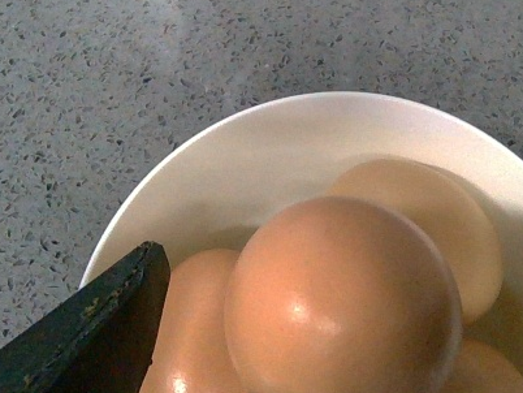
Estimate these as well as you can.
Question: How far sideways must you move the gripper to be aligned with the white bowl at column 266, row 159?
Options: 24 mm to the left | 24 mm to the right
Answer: 24 mm to the left

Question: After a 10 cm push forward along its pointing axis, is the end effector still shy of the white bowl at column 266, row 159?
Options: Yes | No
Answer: No

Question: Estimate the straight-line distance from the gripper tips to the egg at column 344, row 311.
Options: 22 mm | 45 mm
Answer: 22 mm

